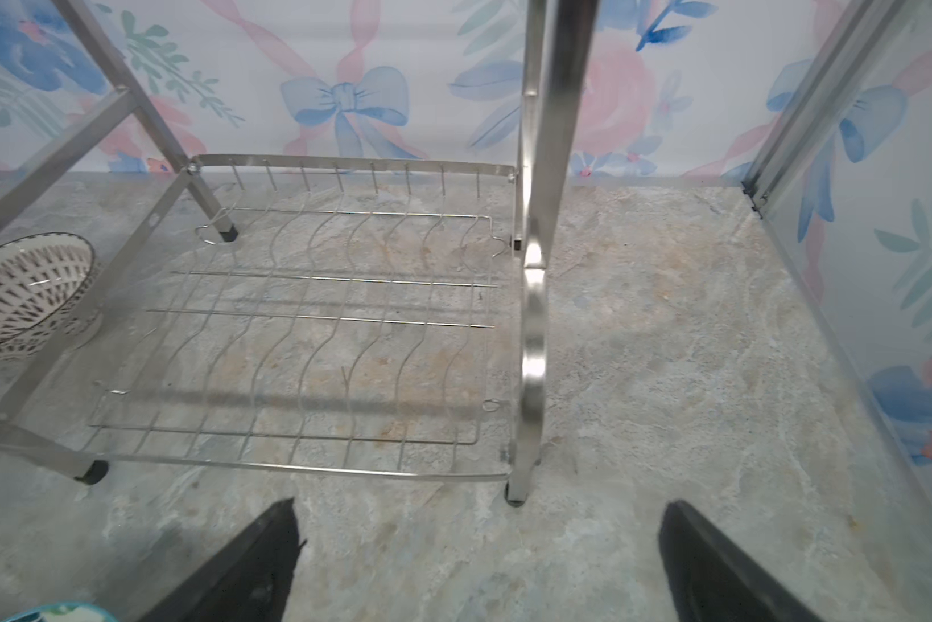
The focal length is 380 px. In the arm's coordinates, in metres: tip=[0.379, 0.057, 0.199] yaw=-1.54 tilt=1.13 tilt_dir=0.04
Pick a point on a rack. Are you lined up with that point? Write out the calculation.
Rack: pixel (318, 346)
Where the gripper would land if lowered straight down: (478, 581)
Offset right in the picture ≈ -0.142 m
Offset up in the picture ≈ 0.162 m
Picture right, in the arm's axes = (cos(yaw), sin(yaw)) = (cos(-1.54), sin(-1.54)) = (0.031, -1.000)
Picture up, in the arm's axes = (-sin(yaw), cos(yaw)) = (1.000, 0.031)
Move = offset right × picture right + offset up × picture up = -0.142 × (0.031, -1.000) + 0.162 × (1.000, 0.031) = (0.158, 0.147) m
New position = tip + move = (0.379, 0.057) + (0.158, 0.147) = (0.537, 0.204) m
Distance to move = √(0.158² + 0.147²) = 0.216 m
Lined up (within 0.02 m)? 0.216 ≥ 0.02, so no
